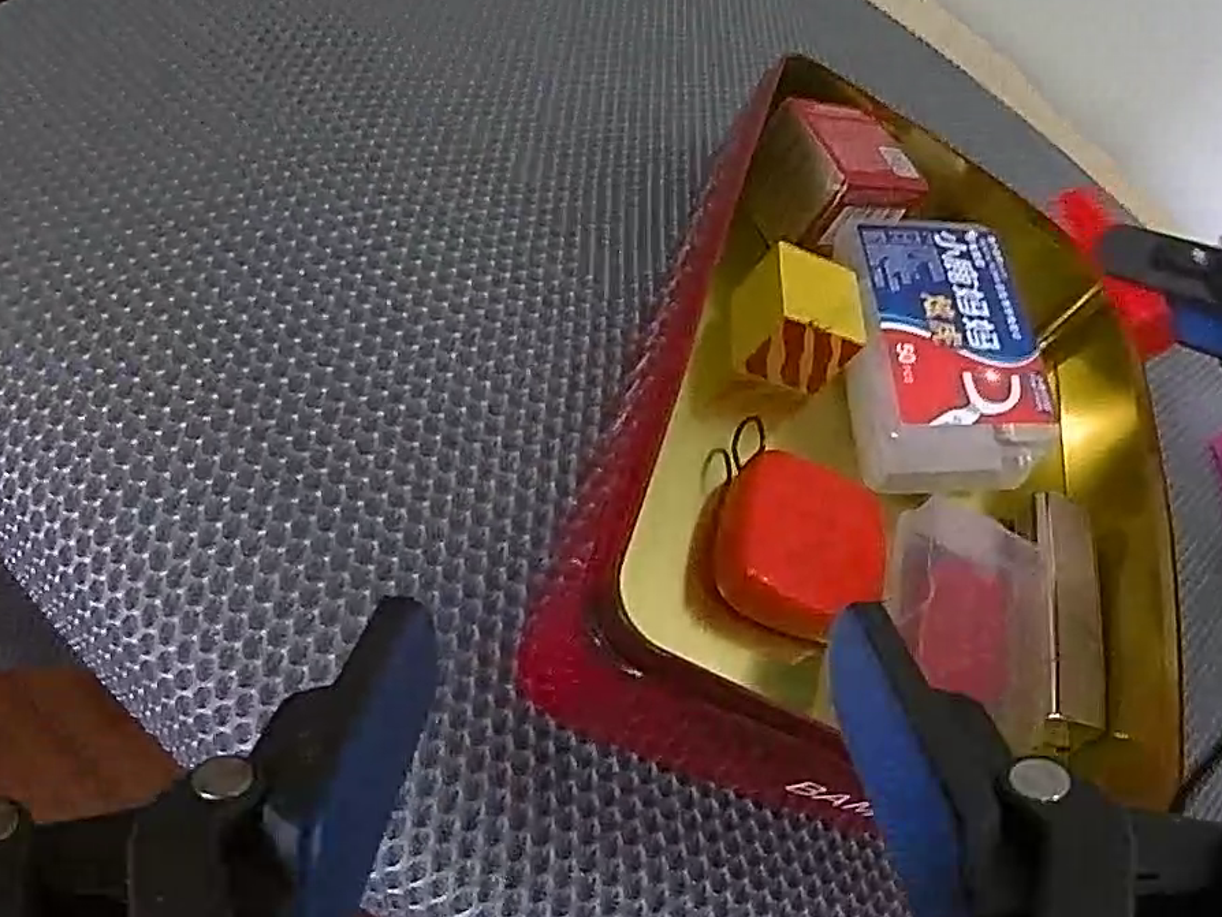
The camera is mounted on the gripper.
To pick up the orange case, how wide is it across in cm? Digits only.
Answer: 5.4
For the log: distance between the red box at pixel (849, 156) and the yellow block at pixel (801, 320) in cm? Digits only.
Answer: 7.4
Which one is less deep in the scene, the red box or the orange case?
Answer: orange case
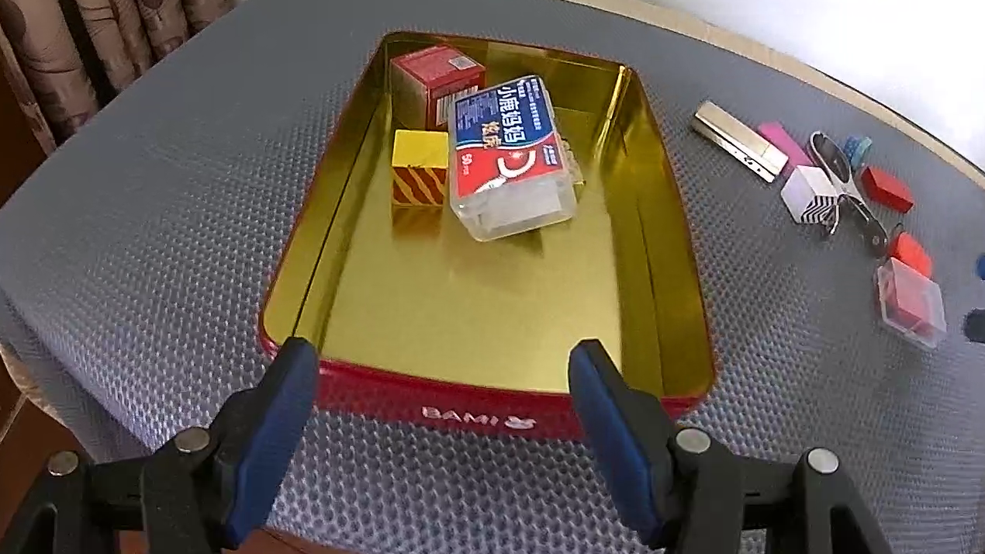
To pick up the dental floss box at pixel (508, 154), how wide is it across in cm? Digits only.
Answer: 6.5
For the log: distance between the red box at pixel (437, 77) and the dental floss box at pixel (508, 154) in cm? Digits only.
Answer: 7.8
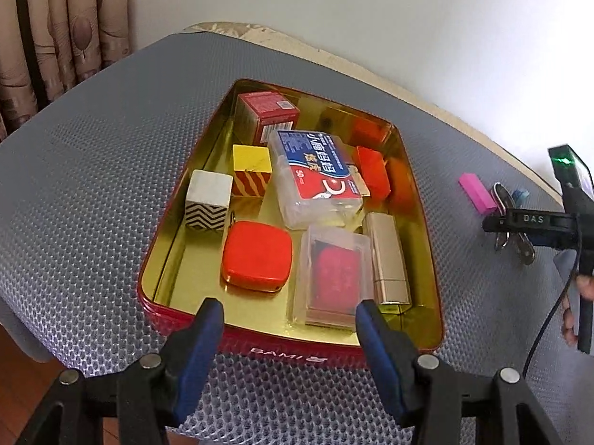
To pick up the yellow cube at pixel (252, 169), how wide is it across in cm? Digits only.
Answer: 3.1
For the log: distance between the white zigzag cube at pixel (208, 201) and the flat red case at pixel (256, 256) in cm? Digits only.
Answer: 5.1
